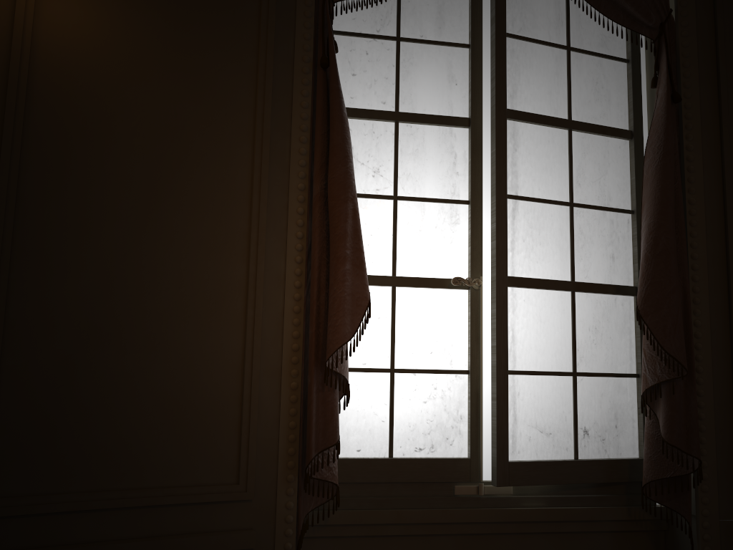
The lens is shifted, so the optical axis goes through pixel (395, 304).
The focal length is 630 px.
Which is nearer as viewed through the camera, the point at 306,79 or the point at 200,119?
the point at 200,119

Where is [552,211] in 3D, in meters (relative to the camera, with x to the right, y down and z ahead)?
(0.58, -0.34, 2.34)

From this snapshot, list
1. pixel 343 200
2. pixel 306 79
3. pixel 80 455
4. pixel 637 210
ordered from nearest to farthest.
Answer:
pixel 80 455
pixel 343 200
pixel 306 79
pixel 637 210

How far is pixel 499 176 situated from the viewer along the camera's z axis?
227 centimetres

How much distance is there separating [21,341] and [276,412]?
698 mm

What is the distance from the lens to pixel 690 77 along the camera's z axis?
2.27 m

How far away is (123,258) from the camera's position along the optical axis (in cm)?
176

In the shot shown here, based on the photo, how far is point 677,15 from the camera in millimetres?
2304

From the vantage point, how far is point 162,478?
1748mm

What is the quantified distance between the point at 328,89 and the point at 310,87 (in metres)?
0.06

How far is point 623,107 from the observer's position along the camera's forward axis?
8.24 ft

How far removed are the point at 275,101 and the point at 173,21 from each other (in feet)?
1.20

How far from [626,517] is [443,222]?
1250mm

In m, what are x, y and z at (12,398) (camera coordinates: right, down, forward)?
(-0.96, 0.24, 1.59)

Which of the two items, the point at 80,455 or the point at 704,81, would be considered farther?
the point at 704,81

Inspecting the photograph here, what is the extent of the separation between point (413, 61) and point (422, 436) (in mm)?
1399

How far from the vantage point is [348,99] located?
235 cm

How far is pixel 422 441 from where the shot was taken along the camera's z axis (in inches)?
88.0

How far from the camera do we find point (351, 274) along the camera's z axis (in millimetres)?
1874

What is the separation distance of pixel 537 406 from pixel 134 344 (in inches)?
52.5

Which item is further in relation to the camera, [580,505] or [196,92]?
[580,505]

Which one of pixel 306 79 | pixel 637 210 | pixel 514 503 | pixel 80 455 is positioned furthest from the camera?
pixel 637 210

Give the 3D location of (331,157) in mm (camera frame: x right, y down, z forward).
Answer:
(-198, -447, 1939)
